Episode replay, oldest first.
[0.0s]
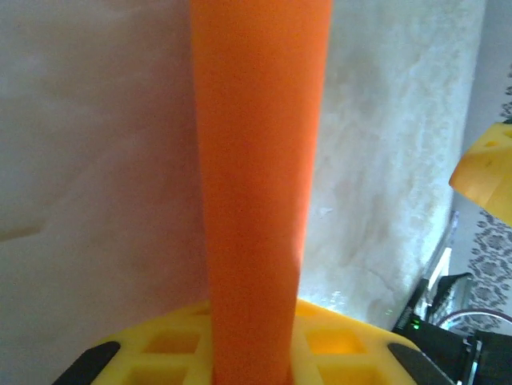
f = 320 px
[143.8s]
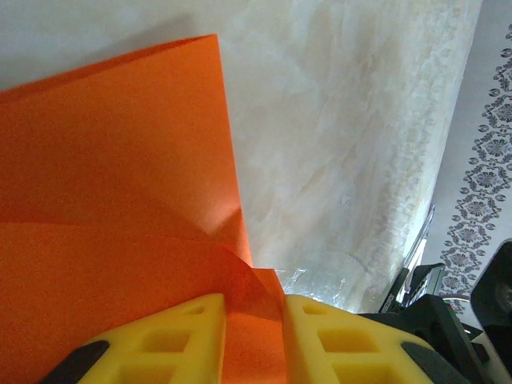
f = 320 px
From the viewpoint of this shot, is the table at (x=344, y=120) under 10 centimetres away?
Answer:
no
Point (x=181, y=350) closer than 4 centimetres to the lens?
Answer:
no
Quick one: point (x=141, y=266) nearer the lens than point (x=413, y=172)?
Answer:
yes
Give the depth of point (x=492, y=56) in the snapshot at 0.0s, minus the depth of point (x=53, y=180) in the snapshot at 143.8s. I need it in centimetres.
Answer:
43.2 centimetres
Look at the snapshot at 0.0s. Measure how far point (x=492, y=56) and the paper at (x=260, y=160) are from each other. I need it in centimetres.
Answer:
about 61.4 centimetres
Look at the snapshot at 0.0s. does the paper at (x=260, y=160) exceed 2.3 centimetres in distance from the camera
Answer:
yes
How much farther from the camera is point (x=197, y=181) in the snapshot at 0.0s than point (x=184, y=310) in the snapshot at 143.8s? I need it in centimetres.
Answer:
2.5 centimetres
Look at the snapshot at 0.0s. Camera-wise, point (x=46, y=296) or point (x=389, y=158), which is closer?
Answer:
point (x=46, y=296)
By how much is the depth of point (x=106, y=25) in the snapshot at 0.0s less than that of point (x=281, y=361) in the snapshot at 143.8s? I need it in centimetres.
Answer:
4.8 centimetres
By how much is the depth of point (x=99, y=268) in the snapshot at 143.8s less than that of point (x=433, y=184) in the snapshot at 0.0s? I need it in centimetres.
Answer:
32.6 centimetres
